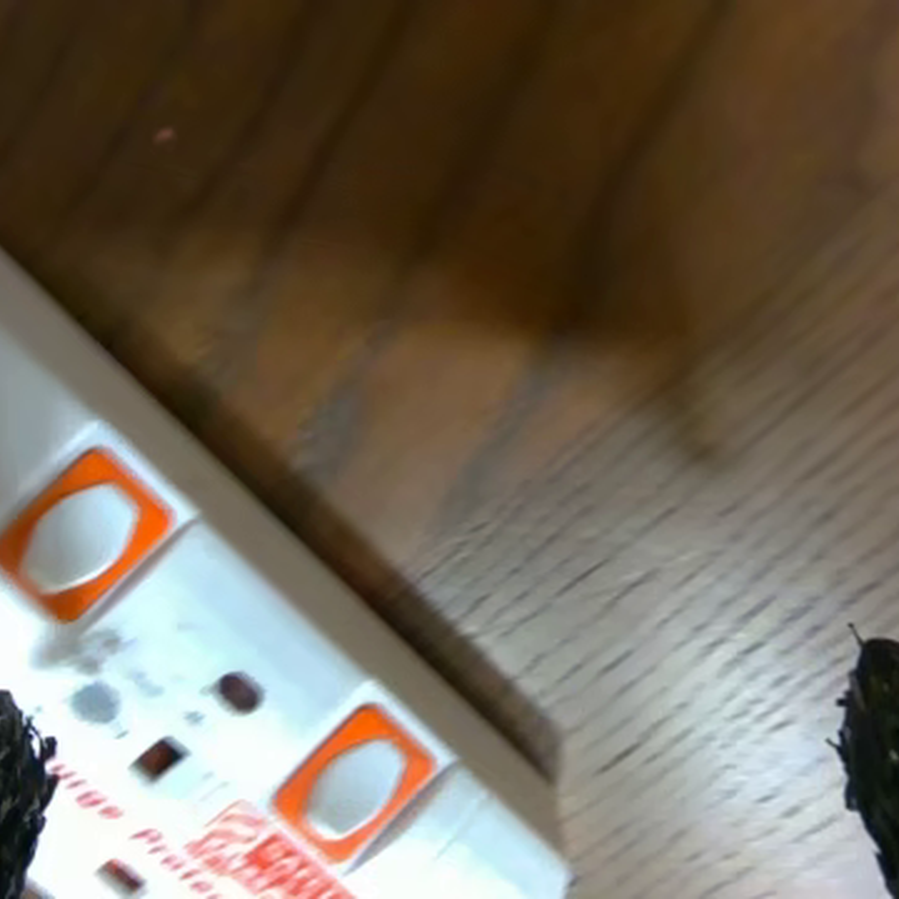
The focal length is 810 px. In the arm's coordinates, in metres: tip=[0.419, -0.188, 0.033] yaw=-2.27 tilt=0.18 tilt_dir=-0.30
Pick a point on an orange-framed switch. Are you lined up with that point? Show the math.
Orange-framed switch: at (93, 525)
Where the gripper would land: (426, 597)
Offset right in the image ≈ -0.044 m
Offset up in the image ≈ 0.019 m
Image right, in the arm's axes = (cos(yaw), sin(yaw)) = (cos(-2.27), sin(-2.27)) = (-0.644, -0.765)
Image up, in the arm's axes = (-sin(yaw), cos(yaw)) = (0.765, -0.644)
Move = offset right × image right + offset up × image up = -0.044 × (-0.644, -0.765) + 0.019 × (0.765, -0.644) = (0.043, 0.021) m
Target = tip + move = (0.419, -0.188) + (0.043, 0.021) = (0.462, -0.167) m
Distance to move = √(0.043² + 0.021²) = 0.048 m
Lined up (within 0.02 m)? 0.048 ≥ 0.02, so no
